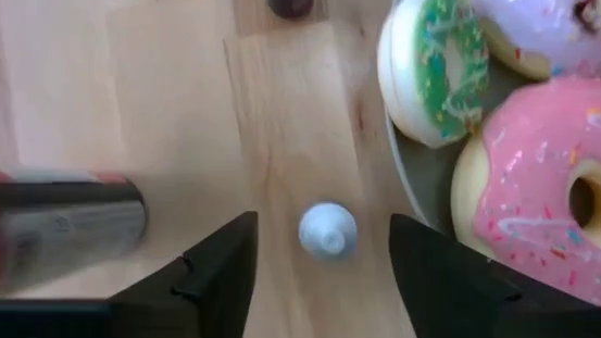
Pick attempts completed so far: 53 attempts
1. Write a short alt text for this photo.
Gripper above a wooden table with donuts
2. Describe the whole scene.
Two black gripper fingers point at a wooden surface, with a small round white object between them. On the right are donuts with pink, green and purple tops and sprinkles, and on the left is a blurry, shiny metallic object. Part of a small dark object shows at the top edge.
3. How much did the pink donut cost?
The photo doesn't show what the pink donut cost, so I can't tell.
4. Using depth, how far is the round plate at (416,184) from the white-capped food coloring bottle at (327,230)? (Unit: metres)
0.037
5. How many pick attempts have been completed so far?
53 attempts
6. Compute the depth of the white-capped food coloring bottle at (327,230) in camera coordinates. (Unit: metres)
0.093
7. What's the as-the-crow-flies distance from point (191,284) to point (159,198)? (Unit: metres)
0.084
